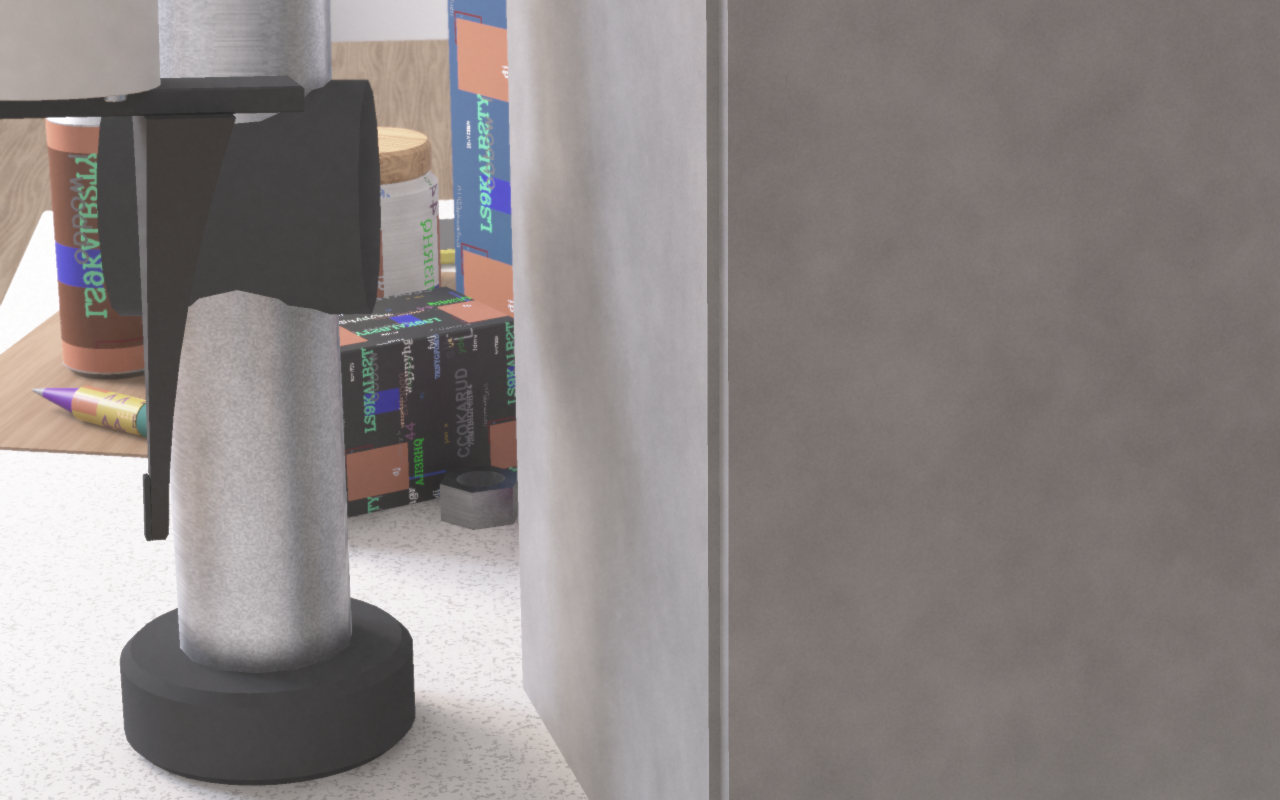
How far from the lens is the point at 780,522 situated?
865 mm

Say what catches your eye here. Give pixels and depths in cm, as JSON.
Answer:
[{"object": "marker", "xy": [100, 407], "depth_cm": 143.3}]

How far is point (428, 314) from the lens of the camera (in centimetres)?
135.0

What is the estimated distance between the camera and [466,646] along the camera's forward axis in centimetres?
118.5

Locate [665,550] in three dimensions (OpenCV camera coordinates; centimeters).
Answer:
(0.8, 4.5, 91.9)

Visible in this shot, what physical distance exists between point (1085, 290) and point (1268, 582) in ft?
0.376

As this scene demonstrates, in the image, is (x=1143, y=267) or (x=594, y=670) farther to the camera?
(x=594, y=670)

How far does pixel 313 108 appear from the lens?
1.023 m

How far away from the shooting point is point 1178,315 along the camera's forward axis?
0.879 metres

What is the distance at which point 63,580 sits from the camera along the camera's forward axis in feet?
4.123

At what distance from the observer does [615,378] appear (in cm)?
96.0

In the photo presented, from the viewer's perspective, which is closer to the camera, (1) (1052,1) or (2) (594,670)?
(1) (1052,1)

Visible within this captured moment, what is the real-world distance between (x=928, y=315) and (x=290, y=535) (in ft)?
0.965

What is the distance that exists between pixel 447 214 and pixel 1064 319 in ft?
3.255

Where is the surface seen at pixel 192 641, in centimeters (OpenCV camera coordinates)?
(-15.8, 8.5, 108.0)

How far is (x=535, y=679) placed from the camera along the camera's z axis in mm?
1121

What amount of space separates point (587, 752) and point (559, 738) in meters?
0.044

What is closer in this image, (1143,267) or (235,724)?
(1143,267)
